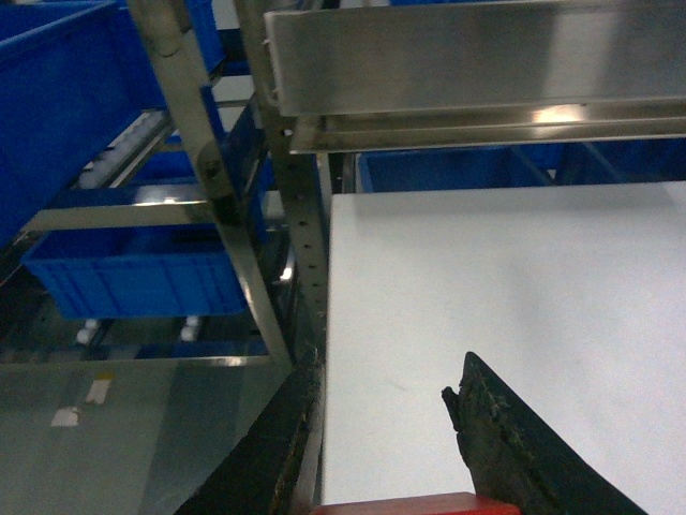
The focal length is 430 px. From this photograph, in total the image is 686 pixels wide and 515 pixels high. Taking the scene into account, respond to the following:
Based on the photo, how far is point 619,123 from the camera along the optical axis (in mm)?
337

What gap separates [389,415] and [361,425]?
0.020 meters

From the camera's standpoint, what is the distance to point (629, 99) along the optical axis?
1.047 feet

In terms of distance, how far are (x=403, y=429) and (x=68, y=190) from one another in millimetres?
533

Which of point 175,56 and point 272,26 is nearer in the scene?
point 272,26

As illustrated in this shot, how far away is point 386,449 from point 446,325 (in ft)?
0.348

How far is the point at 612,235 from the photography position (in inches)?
15.27

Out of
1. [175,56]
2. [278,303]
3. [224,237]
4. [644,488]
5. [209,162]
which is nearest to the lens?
[644,488]

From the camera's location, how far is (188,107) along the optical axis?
0.432 metres

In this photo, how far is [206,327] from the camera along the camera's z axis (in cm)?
95.9

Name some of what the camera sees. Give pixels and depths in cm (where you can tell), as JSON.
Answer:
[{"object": "white table", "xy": [515, 310], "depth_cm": 34.4}, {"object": "red block", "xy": [413, 505]}]

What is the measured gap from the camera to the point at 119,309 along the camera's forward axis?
92.1 centimetres

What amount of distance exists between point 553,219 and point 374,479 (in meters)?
0.284

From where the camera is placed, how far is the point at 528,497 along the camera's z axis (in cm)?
6.7

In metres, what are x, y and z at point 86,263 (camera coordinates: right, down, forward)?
(-0.517, -0.011, 0.839)

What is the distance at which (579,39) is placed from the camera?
0.288 meters

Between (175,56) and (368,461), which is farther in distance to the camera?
(175,56)

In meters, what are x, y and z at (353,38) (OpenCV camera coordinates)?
(0.002, -0.155, 0.287)
